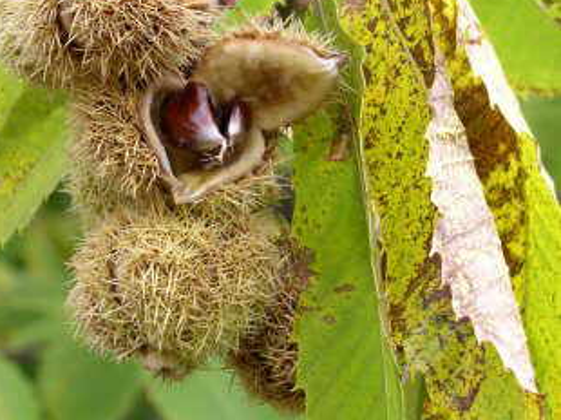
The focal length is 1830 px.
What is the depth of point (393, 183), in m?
0.441
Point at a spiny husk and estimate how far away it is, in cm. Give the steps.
Location: (174, 286)
Edge pixels: (73, 305), (279, 267)
Size in pixels = √((279 − 73)² + (305 − 267)²) = 209 px
Physical size ≈ 5.2 cm
Distance from the camera = focal length × physical size / size in pixels = 1830 × 5.2 / 209 = 45.5 cm
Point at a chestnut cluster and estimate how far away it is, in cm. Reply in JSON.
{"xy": [156, 116], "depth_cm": 46.1}
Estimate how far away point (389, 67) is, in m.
0.447
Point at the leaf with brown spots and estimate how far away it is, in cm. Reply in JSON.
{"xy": [409, 205], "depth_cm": 43.7}
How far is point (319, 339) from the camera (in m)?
0.455
